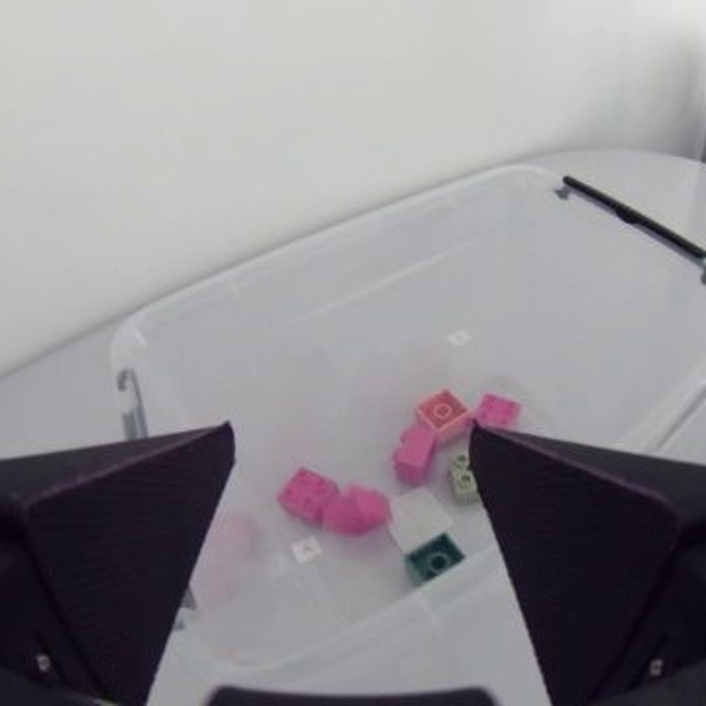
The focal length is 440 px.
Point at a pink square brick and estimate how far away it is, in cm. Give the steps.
Location: (440, 410)
Edges: (425, 398), (460, 433)
Size in the image = √((460 - 425)² + (433 - 398)²) = 49 px
Physical size ≈ 3.8 cm
Depth = focal length × physical size / size in the image = 440 × 3.8 / 49 = 34.1 cm
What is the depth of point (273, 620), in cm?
24.2
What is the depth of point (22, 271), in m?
0.425
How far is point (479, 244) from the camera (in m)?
0.287
